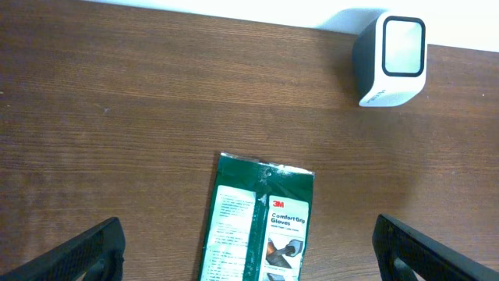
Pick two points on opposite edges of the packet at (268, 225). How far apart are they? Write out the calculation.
Physical size ≈ 13.4 cm
Edges: (209, 216), (306, 231)
Size in the image = √((306 − 209)² + (231 − 216)²) = 98 px
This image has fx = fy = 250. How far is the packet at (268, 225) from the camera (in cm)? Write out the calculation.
Depth = focal length × physical size / size in the image = 250 × 13.4 / 98 = 34.2 cm
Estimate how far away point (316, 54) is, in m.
0.430
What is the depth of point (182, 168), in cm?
33.9
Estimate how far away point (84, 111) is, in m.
0.332
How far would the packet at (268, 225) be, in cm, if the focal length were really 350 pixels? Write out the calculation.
Depth = focal length × physical size / size in the image = 350 × 13.4 / 98 = 47.9 cm
